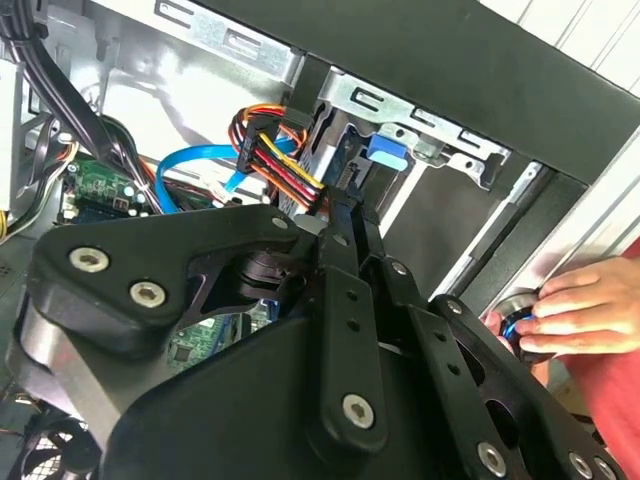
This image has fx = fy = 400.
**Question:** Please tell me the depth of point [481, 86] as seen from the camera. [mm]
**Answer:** 141 mm

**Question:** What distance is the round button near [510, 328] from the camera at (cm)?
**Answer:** 43.2 cm

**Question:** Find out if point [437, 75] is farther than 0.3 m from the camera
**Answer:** no

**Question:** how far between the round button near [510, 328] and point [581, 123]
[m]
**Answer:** 0.334 m

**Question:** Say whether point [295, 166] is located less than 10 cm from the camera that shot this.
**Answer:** no

